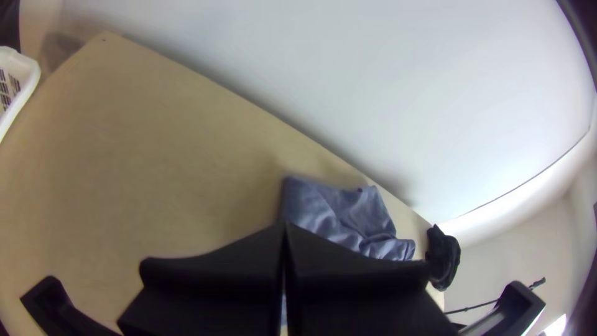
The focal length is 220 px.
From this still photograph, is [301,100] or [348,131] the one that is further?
[348,131]

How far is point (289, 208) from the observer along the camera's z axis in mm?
282

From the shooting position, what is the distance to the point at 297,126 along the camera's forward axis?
536 millimetres

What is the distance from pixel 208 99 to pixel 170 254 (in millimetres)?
224

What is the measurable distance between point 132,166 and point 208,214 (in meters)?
0.106

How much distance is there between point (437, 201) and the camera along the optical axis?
0.770 meters

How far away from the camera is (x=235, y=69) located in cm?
41.5

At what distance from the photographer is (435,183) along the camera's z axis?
0.670 metres

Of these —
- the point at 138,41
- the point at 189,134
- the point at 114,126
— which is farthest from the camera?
the point at 138,41

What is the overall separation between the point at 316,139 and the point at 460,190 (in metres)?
0.692

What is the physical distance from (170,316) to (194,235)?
0.648 feet

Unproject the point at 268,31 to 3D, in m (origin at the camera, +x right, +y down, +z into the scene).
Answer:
(-0.029, -0.263, 0.339)

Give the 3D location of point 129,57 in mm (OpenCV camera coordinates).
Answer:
(-243, -181, 237)

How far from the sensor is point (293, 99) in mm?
470

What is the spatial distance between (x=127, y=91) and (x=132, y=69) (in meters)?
0.048

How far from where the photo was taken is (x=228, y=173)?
27.1 cm

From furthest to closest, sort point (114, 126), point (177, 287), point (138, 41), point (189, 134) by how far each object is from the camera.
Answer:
point (138, 41), point (189, 134), point (114, 126), point (177, 287)

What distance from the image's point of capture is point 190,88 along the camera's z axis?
28.8 centimetres

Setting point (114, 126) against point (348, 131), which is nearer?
point (114, 126)

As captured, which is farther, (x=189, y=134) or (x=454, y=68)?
(x=454, y=68)

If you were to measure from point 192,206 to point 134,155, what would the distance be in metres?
0.092

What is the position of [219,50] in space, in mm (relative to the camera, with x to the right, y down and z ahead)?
(-133, -251, 377)

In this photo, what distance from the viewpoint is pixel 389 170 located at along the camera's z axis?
2.099 feet
